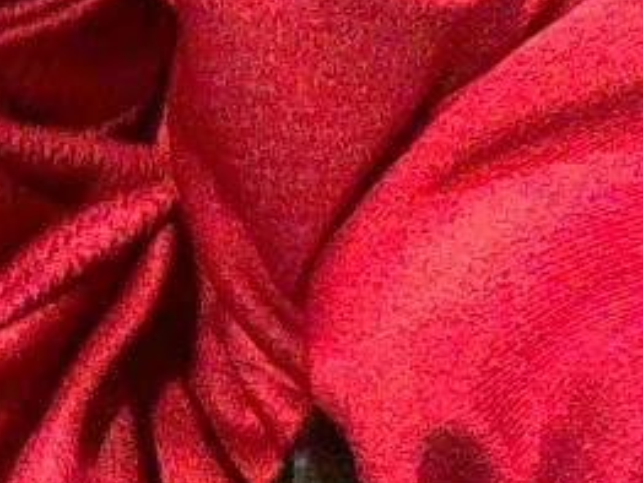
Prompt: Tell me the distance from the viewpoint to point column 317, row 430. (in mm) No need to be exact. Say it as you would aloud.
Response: eighty-seven millimetres

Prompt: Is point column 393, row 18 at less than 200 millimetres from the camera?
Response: yes

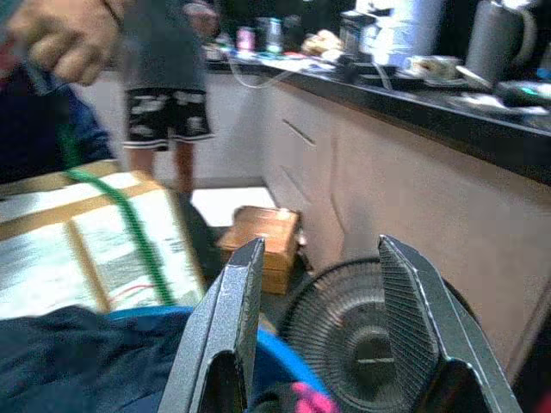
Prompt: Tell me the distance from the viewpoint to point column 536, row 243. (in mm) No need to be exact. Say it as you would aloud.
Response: four hundred eighty-two millimetres

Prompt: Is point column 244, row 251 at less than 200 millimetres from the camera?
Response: yes

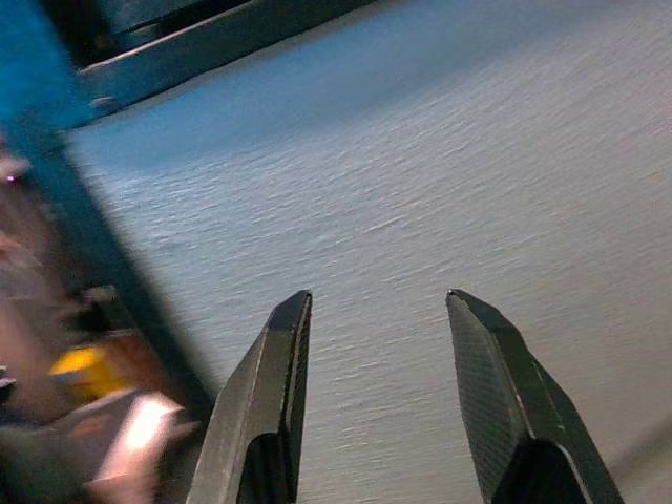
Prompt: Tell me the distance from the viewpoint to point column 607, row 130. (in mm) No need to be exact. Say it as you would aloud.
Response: two hundred fifty-eight millimetres

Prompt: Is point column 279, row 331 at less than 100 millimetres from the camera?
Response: yes

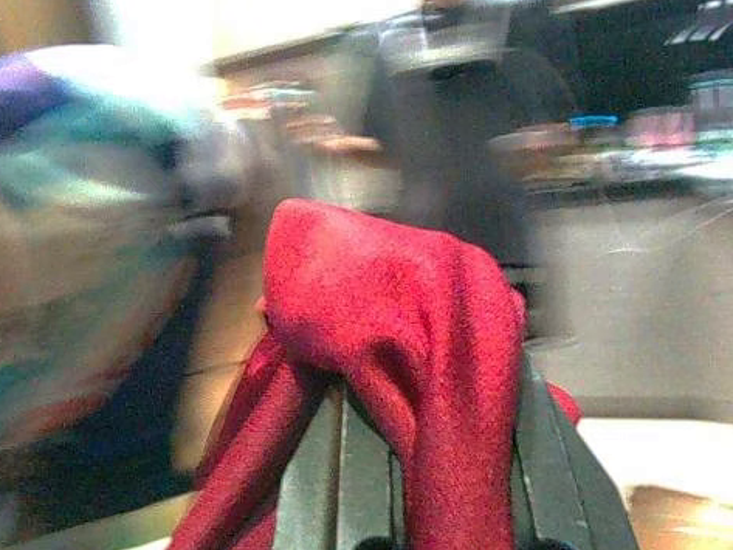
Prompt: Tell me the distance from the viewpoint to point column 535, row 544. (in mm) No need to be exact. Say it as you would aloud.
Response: sixty-seven millimetres

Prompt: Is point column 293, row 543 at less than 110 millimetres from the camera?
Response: yes

